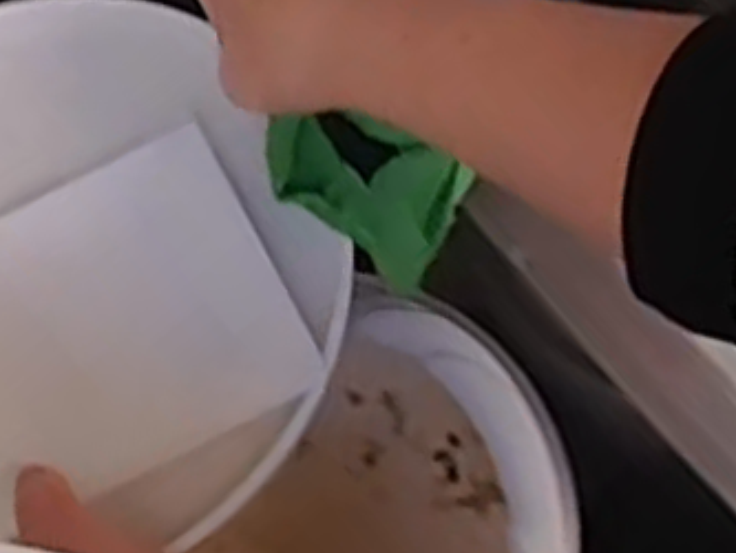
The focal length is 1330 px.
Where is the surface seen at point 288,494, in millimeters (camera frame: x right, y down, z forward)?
(-39, 106, 644)

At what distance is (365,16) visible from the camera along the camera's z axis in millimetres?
442

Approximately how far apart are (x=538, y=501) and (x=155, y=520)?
5.76 inches

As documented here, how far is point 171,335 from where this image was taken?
0.527m

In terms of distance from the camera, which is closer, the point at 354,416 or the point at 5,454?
the point at 5,454

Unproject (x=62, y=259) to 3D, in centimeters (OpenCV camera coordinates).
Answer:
(-12.8, -0.7, 55.2)

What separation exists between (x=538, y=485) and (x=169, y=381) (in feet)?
0.489

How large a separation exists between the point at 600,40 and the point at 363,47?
80mm

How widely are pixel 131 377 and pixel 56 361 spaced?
1.35 inches

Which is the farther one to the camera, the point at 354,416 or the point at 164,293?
the point at 354,416

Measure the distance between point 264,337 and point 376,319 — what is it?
75 millimetres

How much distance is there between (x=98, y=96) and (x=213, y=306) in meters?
0.128

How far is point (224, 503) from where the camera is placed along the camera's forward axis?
487 mm

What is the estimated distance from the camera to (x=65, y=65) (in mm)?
587

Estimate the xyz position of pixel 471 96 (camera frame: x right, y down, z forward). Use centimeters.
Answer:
(3.3, -5.7, 42.3)

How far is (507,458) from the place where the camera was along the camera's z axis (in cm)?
52.3

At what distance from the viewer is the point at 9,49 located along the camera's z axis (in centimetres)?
58.3

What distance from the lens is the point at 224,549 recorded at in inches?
25.68

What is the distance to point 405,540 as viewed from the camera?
1.995ft

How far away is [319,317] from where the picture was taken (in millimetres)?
519

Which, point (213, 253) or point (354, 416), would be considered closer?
point (213, 253)
